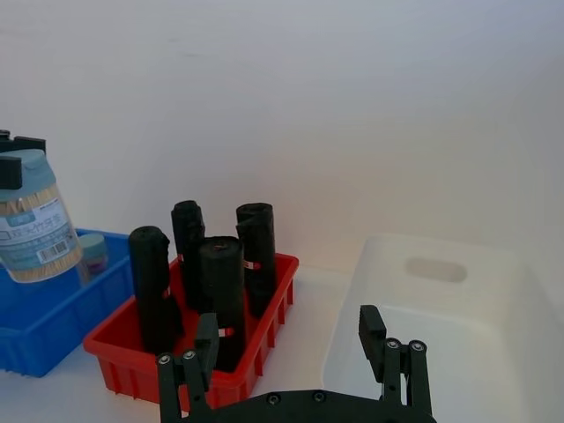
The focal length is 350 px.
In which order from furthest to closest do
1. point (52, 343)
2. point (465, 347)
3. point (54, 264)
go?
point (465, 347), point (52, 343), point (54, 264)

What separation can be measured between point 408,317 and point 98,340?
0.387m

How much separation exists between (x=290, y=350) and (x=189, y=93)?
428 mm

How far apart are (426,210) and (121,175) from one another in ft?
1.833

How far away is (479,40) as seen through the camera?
1.397 ft

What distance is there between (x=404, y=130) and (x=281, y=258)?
25.6cm

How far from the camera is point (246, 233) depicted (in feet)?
1.419

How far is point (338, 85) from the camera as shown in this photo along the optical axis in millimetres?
496

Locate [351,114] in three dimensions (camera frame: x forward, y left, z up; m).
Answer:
(0.506, -0.102, 0.143)

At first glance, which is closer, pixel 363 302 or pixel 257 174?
pixel 363 302

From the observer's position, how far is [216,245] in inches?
13.84

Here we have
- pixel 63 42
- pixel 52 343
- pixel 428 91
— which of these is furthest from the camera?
pixel 63 42

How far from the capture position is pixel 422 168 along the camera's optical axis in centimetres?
50.2

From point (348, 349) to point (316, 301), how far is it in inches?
5.03

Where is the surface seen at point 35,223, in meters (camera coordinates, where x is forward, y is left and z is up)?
(0.218, 0.156, -0.007)

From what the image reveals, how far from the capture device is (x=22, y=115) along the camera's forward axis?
69.5 centimetres

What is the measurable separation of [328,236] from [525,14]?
39.0cm

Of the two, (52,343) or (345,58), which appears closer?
(52,343)

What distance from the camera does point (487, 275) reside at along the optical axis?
0.440 m

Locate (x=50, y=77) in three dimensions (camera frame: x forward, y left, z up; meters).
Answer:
(0.642, 0.430, 0.252)

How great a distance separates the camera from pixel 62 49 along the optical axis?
614 mm

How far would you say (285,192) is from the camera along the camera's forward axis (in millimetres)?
585

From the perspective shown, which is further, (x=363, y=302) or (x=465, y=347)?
(x=363, y=302)
